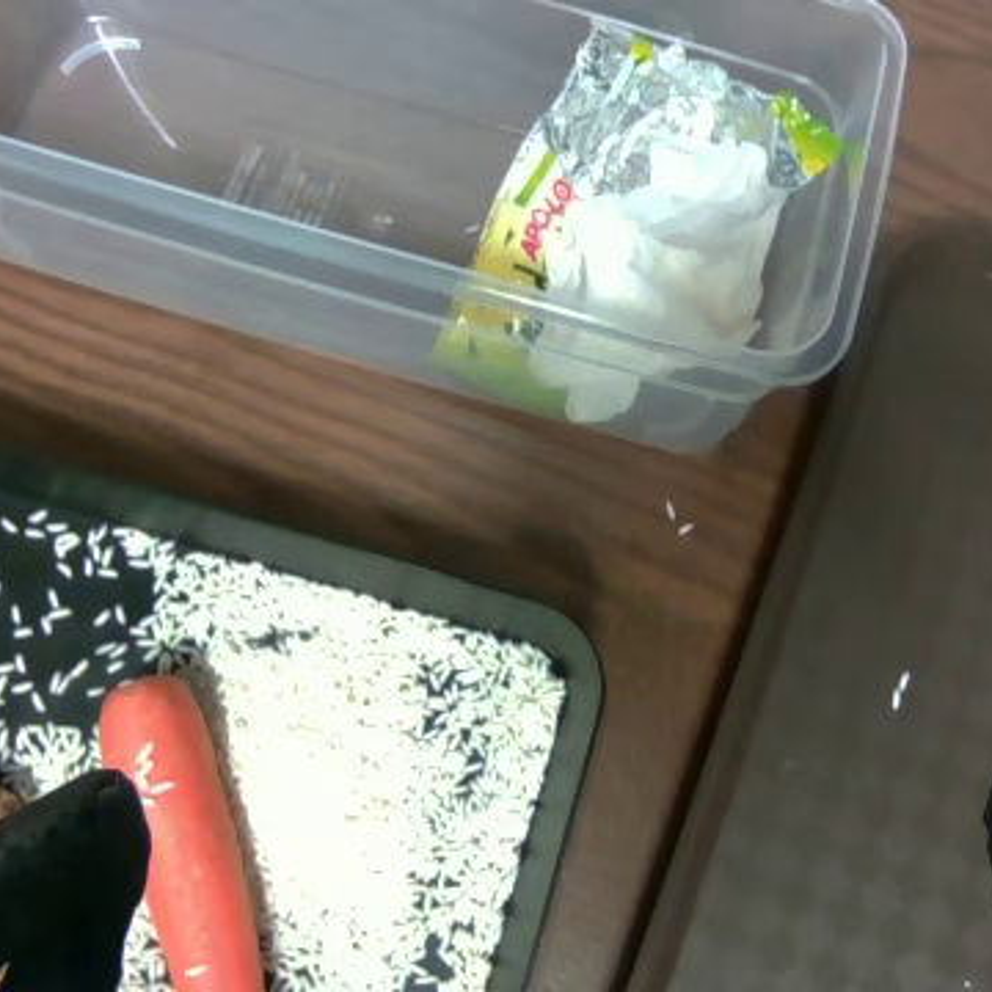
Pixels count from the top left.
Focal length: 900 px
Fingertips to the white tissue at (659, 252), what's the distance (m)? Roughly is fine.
Close to 0.21 meters.
